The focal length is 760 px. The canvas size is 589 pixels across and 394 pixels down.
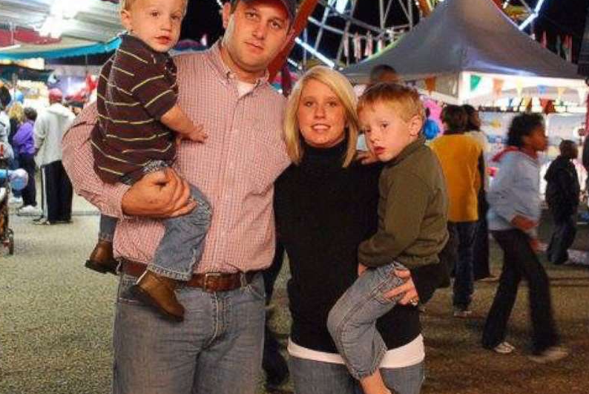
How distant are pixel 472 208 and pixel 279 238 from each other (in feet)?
13.1

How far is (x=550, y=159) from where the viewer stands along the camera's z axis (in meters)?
12.9

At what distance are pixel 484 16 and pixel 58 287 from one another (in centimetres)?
581

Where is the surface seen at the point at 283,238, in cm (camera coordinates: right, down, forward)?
(-3, 12, 215)

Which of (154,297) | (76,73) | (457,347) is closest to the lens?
(154,297)

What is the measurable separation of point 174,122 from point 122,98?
0.49 feet

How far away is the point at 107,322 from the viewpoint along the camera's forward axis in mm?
5687

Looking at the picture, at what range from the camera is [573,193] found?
8.35m

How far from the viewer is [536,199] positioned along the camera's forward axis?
503cm

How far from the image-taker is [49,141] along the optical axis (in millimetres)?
11106

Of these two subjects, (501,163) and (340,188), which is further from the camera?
(501,163)

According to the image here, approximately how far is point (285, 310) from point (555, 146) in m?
8.77

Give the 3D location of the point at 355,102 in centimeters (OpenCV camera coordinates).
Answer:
(17, -27, 212)

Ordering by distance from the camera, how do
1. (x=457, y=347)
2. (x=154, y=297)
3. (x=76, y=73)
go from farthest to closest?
(x=76, y=73), (x=457, y=347), (x=154, y=297)

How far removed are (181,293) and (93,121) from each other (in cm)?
55

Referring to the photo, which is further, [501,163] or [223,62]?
[501,163]

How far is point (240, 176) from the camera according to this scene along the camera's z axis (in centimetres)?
206

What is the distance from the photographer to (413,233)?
1.99m

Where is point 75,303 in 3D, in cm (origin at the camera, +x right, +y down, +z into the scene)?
(-178, 87, 628)

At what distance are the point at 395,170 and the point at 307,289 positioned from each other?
0.42 meters

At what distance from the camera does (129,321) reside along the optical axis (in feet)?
6.73

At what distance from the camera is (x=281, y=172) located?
214cm

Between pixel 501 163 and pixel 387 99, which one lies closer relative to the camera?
pixel 387 99
